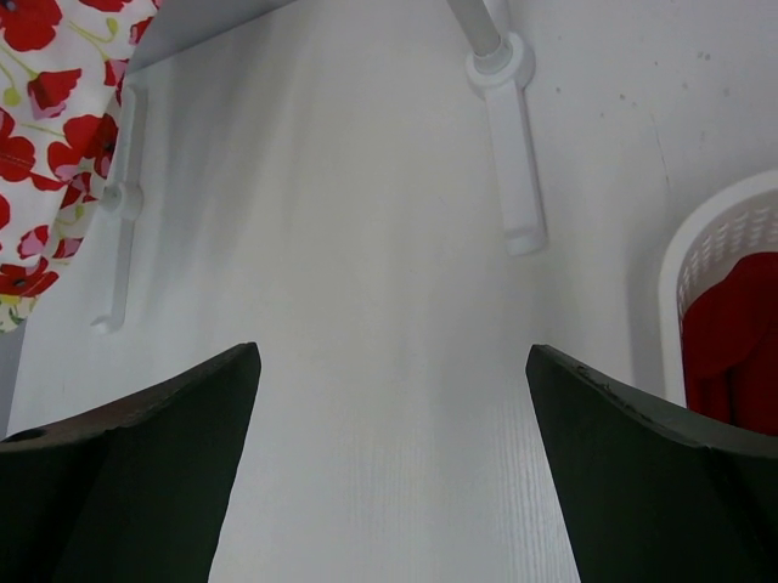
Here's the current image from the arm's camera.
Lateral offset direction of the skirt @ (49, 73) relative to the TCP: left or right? left
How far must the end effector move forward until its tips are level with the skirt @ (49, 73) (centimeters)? 29.0 cm
